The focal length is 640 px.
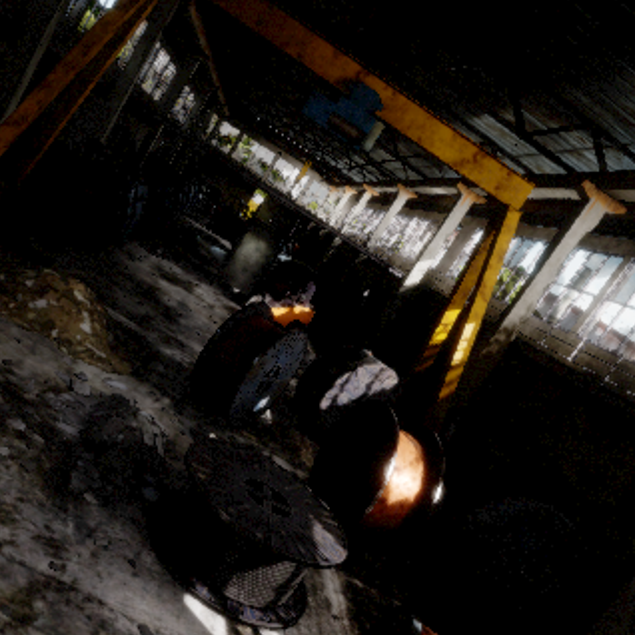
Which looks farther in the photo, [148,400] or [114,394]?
[148,400]

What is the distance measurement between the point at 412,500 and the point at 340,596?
1666 millimetres

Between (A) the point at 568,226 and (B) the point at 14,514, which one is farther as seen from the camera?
(A) the point at 568,226

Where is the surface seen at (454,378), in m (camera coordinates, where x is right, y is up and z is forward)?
(3.00, -1.38, 14.44)

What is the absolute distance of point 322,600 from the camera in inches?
297

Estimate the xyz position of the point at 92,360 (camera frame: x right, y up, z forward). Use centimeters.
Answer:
(-361, -69, 994)

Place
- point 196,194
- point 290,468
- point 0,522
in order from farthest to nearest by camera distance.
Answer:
point 196,194 > point 290,468 > point 0,522

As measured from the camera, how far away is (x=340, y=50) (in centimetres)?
1386

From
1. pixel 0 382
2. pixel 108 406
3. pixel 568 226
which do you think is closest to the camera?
pixel 0 382

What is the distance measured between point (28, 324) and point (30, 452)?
11.9ft

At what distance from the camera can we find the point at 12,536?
5.36 meters

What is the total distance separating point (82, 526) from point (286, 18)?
37.2 feet

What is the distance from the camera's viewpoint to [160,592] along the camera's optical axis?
232 inches

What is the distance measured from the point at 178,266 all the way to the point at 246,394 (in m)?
12.5

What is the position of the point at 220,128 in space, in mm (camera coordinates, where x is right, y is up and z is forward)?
(-10196, 19307, 66025)

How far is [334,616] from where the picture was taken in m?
7.37

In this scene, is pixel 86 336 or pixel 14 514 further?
pixel 86 336

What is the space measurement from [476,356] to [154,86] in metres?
32.3

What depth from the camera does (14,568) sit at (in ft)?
16.6

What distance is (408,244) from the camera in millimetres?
39850

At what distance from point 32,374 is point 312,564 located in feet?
15.2

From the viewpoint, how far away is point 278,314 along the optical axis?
22.4 meters

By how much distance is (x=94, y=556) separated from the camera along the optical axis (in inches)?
228
